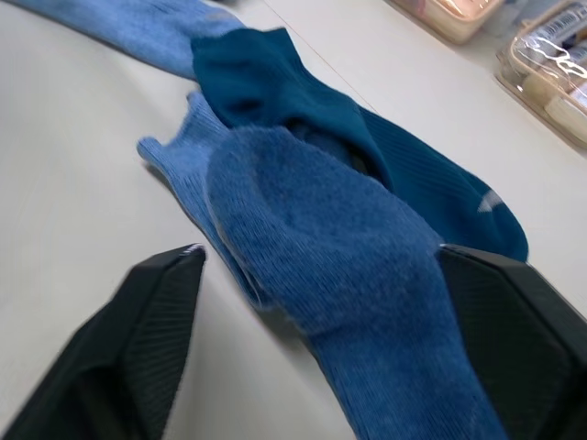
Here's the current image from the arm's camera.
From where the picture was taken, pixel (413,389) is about 116 mm away.
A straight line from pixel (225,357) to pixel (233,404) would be 13 mm long.
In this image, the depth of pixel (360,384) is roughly 114 mm.
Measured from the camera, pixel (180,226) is 132 mm away.
